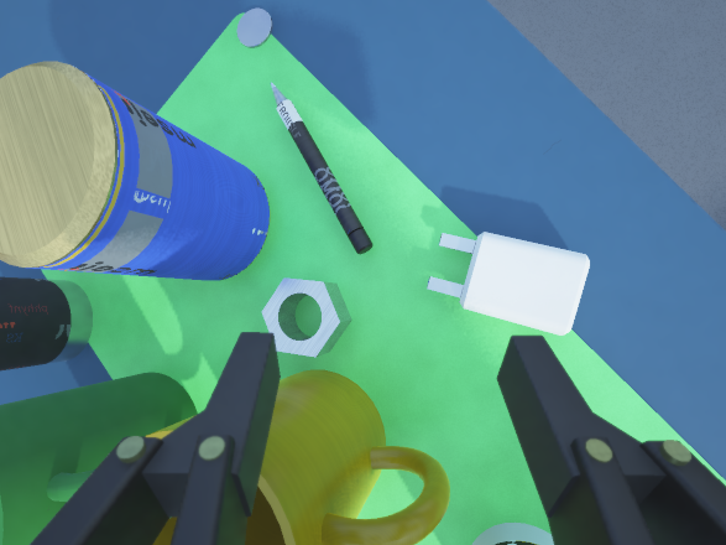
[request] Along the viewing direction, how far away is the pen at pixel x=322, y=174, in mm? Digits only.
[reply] 214
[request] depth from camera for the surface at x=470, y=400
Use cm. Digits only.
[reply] 19.5
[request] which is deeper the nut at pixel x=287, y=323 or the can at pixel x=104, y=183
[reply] nut
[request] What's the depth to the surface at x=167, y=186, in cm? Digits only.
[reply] 15.2
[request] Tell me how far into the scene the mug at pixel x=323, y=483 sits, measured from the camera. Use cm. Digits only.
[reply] 12.9
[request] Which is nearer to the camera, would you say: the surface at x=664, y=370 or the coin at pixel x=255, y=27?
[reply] surface at x=664, y=370
